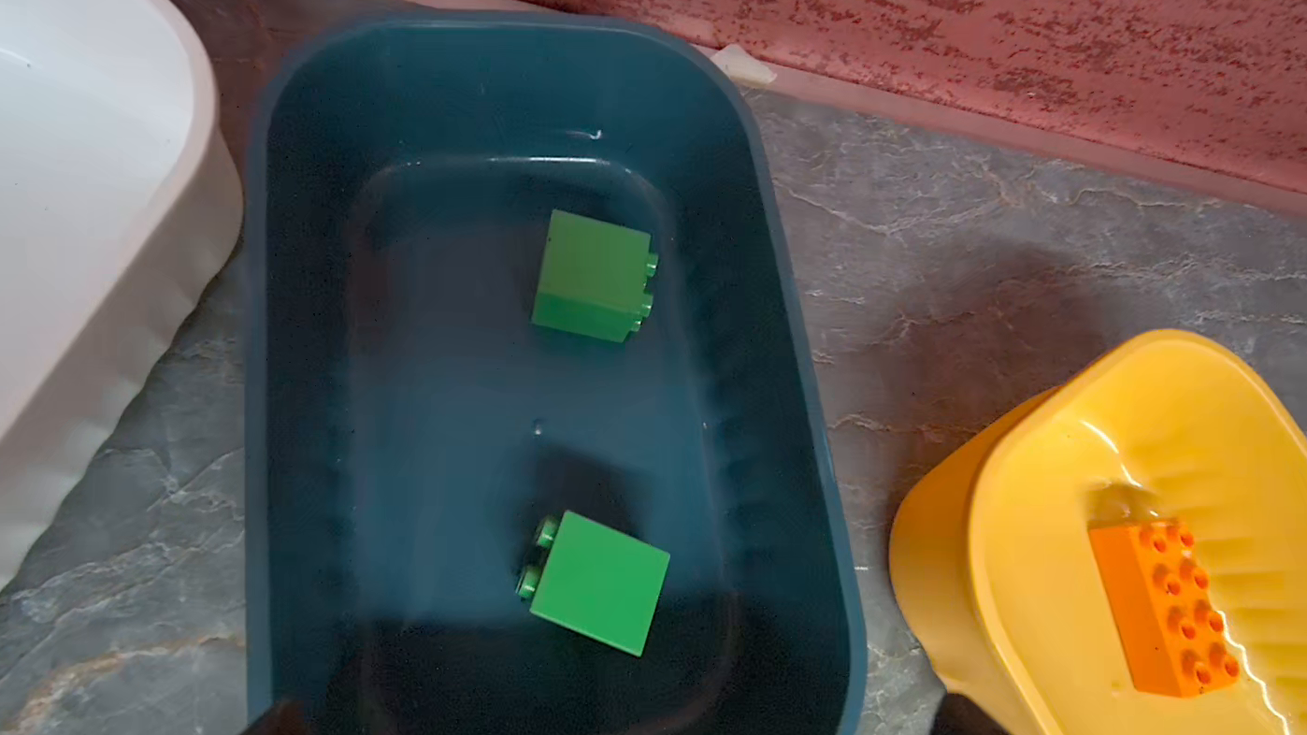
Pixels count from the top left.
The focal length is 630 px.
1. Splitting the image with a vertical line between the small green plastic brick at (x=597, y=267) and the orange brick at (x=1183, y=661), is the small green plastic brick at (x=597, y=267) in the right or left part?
left
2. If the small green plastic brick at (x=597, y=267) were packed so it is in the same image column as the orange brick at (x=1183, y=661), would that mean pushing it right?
yes
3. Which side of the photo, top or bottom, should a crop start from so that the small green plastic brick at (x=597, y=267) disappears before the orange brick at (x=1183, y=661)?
top
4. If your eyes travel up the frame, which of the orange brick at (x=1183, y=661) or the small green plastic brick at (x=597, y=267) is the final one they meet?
the small green plastic brick
